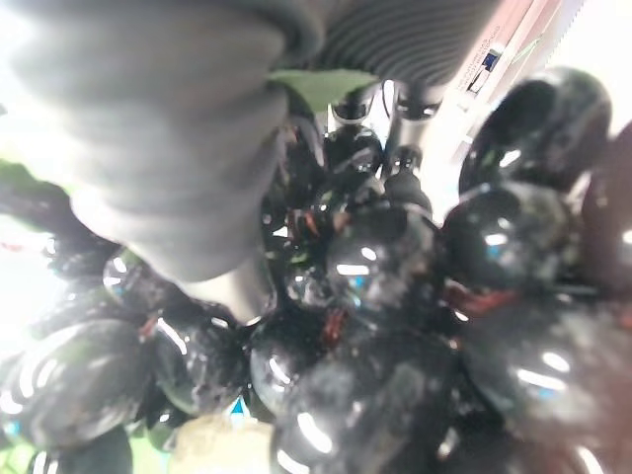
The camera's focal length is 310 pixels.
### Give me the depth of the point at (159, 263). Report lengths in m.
0.061 m

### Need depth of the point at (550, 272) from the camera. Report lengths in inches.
2.4 in

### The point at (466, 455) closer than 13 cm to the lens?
yes

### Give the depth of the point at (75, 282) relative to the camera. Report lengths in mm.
85 mm

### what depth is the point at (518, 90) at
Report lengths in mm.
76 mm

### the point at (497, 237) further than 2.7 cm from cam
yes

